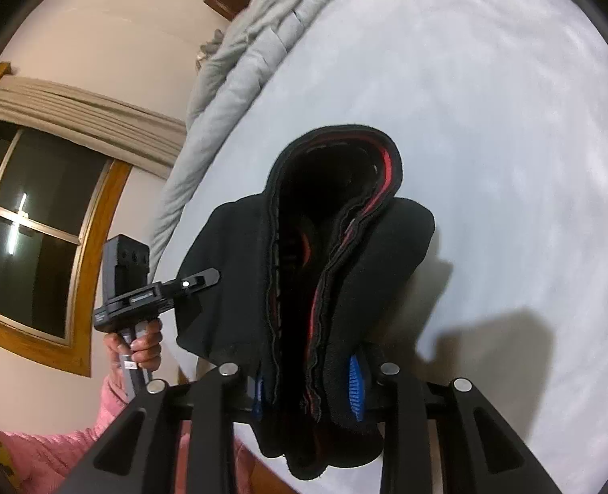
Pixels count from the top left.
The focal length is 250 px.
the grey quilt located at <243, 67> or the spot at <174, 238> farther away: the spot at <174, 238>
the spot at <446, 120> camera distance: 18.7cm
the spot at <508, 269> → the grey quilt located at <243, 67> length: 90.5cm
nearer the camera, the spot at <177, 137> or the spot at <508, 269>: the spot at <508, 269>
point-to-point distance the spot at <177, 137>–the spot at <160, 258>: 89.8cm
the spot at <367, 61> distance from viewpoint: 33.0cm
